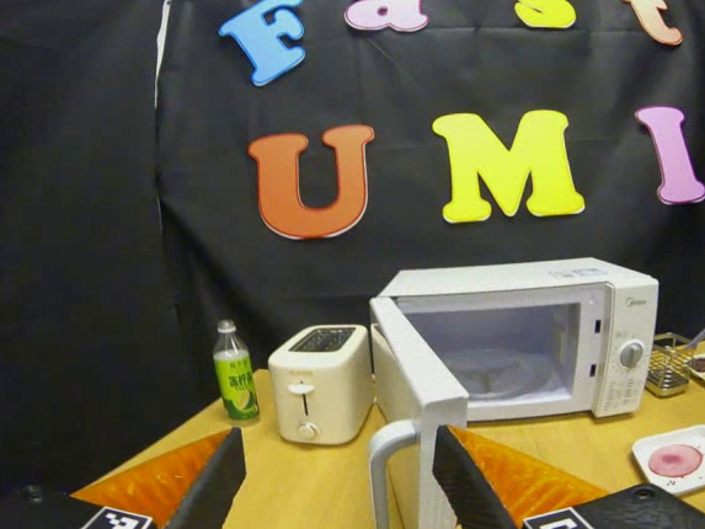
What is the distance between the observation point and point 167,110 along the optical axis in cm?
94.2

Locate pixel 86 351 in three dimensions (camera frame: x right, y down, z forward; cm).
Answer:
(-60.2, 22.5, 72.5)

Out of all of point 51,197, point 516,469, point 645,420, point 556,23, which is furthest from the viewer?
point 556,23

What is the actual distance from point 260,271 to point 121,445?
24.60 inches

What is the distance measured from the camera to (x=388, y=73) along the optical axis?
2.845ft

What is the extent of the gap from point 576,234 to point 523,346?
371 mm

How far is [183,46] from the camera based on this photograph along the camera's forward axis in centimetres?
93.3

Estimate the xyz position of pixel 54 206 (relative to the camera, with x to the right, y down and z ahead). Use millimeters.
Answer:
(-660, -144, 680)

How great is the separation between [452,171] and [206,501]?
34.21 inches

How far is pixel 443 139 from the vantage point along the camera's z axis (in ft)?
2.802

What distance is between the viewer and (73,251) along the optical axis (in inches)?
28.36

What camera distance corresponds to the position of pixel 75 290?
0.720 meters

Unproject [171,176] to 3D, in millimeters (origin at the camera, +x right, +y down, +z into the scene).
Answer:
(-480, -263, 941)

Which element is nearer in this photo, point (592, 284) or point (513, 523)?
point (513, 523)

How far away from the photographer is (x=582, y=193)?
794mm

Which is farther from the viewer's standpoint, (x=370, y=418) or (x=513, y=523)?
(x=370, y=418)

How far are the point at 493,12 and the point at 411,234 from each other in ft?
2.416

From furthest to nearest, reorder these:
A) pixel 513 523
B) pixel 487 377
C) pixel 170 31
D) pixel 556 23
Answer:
pixel 170 31, pixel 556 23, pixel 487 377, pixel 513 523

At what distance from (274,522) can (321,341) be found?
31.5 centimetres

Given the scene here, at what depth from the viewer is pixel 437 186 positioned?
2.817 ft

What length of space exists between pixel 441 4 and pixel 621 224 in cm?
80.3

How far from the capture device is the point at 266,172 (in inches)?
35.89

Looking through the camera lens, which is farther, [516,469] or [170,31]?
[170,31]
